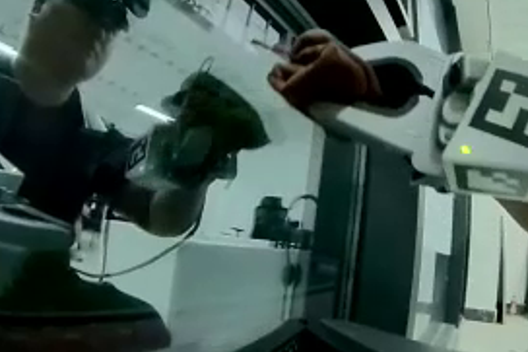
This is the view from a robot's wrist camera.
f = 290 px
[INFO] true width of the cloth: 71 mm
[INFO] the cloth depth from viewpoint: 216 mm
